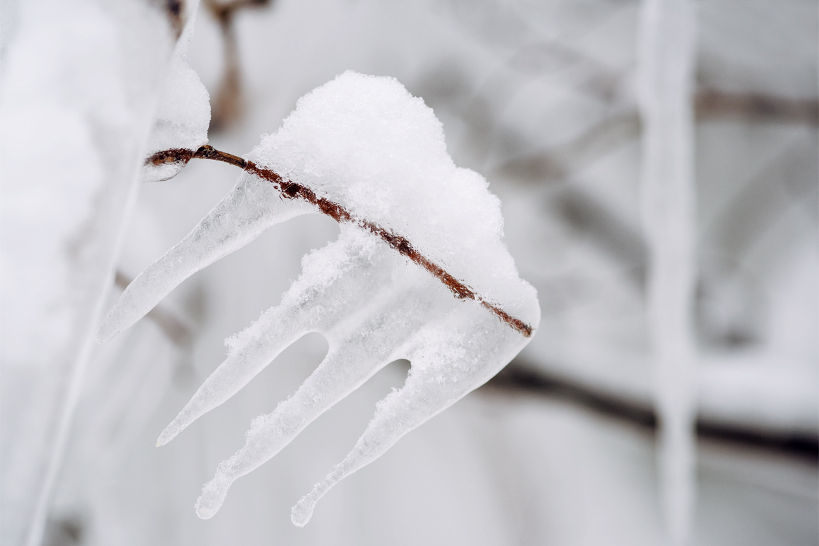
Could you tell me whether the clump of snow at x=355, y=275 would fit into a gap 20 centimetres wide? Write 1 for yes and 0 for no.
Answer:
1
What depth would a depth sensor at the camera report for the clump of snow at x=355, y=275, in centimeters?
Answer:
12.2 centimetres
